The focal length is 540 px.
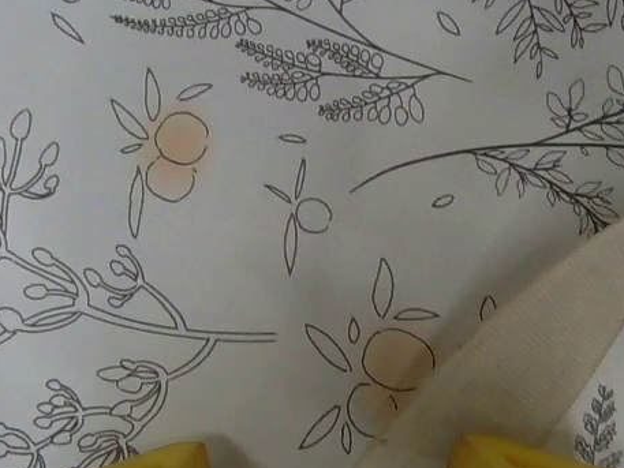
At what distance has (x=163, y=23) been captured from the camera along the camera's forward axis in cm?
10.6

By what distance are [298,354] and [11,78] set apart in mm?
79

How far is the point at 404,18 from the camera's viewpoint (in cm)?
10.1

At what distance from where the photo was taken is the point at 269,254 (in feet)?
0.323

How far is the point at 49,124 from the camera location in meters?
0.106

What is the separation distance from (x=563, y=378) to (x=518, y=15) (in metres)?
0.067

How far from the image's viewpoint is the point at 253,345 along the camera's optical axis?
0.318 ft

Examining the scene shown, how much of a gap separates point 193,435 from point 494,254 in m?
0.064

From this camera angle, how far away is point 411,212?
97 mm

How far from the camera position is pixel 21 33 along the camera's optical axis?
10.9 centimetres

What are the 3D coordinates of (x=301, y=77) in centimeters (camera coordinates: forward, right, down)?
(10.2, -0.2, -3.0)

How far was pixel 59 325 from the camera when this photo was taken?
0.101 metres

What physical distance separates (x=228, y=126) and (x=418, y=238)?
0.136 ft

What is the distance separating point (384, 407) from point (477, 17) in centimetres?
7.4

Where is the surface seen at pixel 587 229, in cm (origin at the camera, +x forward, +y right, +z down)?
(9.3, 4.9, -0.1)

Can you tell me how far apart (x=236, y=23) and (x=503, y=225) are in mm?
63

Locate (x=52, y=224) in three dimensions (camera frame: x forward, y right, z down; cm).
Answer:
(10.3, -5.0, -0.2)

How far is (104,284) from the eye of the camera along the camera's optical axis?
0.101 m
